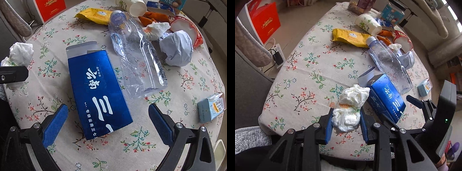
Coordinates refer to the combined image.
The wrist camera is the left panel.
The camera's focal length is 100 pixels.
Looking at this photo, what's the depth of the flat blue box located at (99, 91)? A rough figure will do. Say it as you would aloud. One hundred twelve millimetres
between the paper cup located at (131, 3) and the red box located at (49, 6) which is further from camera The red box
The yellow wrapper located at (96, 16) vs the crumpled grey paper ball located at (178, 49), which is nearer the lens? The crumpled grey paper ball
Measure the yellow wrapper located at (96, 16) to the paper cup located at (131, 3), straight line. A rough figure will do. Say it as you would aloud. Ninety-six millimetres
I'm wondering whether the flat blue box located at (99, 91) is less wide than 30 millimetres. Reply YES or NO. NO
